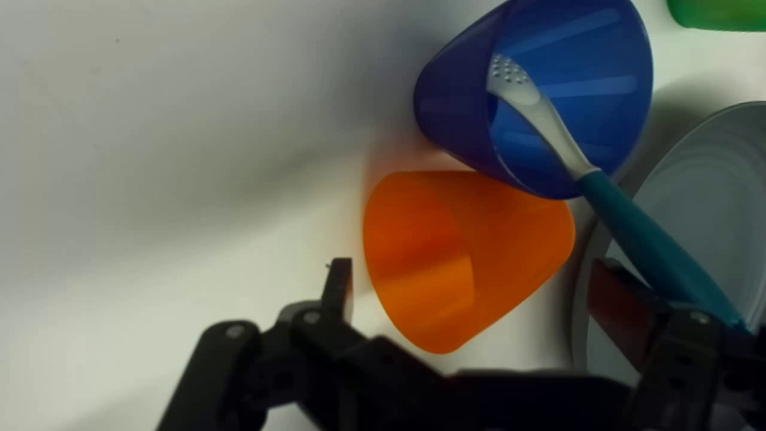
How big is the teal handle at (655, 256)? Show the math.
Actual size ≈ 5.6 cm
Endpoints: (579, 180), (715, 316)
Size in pixels = √((715 - 579)² + (316 - 180)²) = 192 px
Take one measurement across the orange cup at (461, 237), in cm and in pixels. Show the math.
Actual size ≈ 7.0 cm
Endpoints: (414, 171), (511, 309)
Size in pixels = √((511 - 414)² + (309 - 171)²) = 169 px
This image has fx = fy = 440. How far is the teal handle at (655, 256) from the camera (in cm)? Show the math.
Distance = focal length × actual size / size in pixels = 440 × 5.6 / 192 = 12.8 cm
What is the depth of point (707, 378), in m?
0.09
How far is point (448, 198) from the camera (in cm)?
17.3
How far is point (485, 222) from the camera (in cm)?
17.1
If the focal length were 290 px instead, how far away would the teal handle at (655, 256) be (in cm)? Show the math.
Distance = focal length × actual size / size in pixels = 290 × 5.6 / 192 = 8.5 cm
